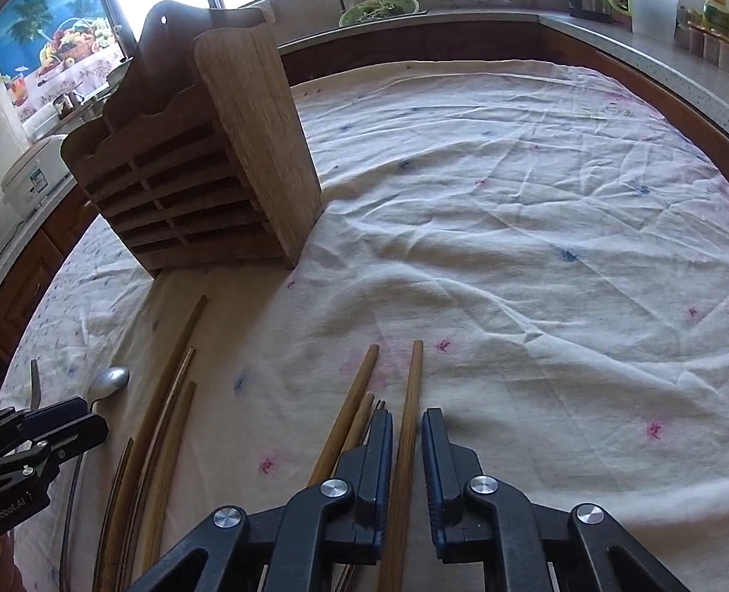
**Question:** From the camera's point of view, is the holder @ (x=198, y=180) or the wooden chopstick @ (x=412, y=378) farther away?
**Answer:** The holder is the more distant one.

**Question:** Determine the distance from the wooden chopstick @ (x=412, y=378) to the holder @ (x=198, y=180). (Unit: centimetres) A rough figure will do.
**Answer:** My estimate is 14 cm.

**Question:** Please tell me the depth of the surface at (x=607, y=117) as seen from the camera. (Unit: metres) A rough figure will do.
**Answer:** Maybe 0.24 m.

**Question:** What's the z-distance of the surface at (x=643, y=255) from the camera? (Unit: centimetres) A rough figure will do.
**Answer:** The surface at (x=643, y=255) sits about 14 cm away.

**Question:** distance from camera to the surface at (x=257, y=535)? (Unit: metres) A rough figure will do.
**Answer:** The surface at (x=257, y=535) sits about 0.06 m away.

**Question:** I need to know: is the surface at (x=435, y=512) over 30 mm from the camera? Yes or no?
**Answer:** Yes

